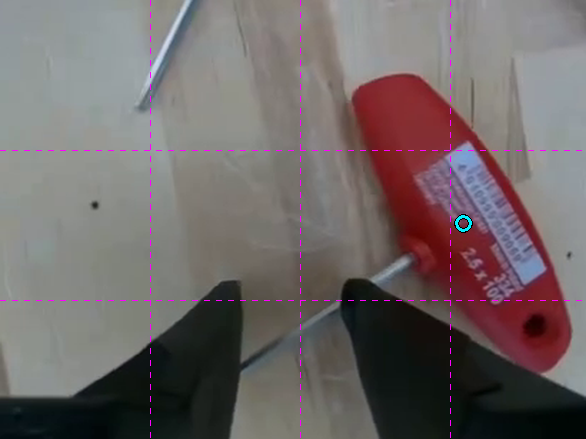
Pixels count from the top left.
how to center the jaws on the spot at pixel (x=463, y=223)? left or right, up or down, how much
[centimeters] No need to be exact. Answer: The offset is 3 cm to the right and 2 cm up.
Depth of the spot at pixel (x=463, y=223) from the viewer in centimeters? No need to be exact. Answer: That's 10 cm.
